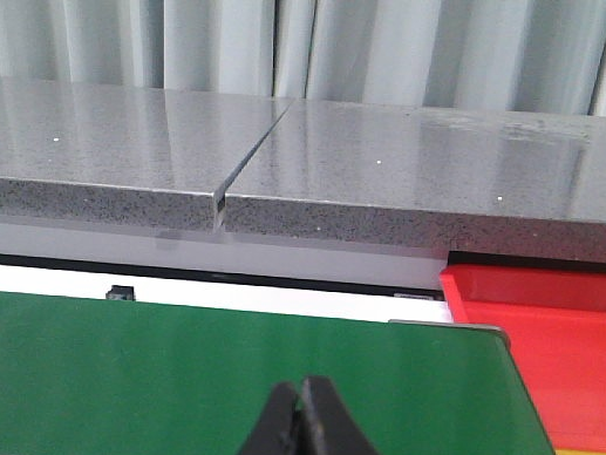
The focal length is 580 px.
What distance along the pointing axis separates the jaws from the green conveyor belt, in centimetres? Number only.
17.6

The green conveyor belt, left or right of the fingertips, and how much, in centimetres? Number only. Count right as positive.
-14.5

